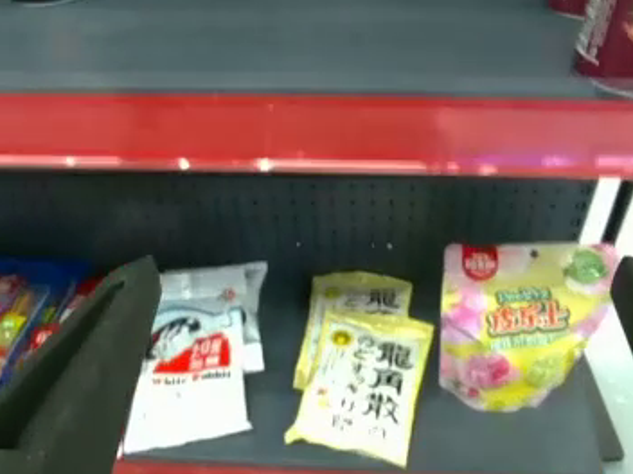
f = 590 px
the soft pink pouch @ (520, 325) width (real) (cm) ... 16.3
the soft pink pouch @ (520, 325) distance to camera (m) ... 0.602
